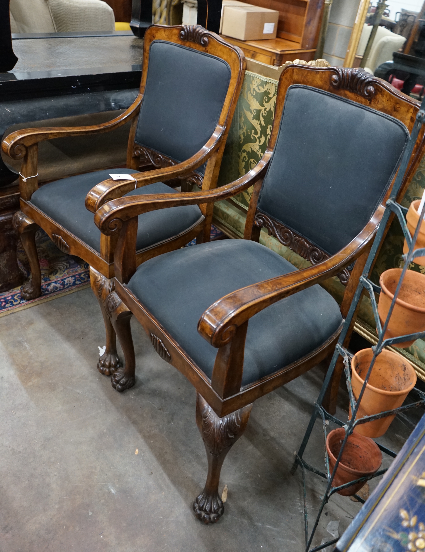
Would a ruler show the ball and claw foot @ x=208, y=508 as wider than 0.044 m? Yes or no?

Yes

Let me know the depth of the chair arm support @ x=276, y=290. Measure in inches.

52.5 in

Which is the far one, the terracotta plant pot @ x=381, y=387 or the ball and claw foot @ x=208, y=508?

The ball and claw foot

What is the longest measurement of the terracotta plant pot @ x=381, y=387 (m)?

0.179 m

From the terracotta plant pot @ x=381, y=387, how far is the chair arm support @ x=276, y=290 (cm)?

29.9 cm

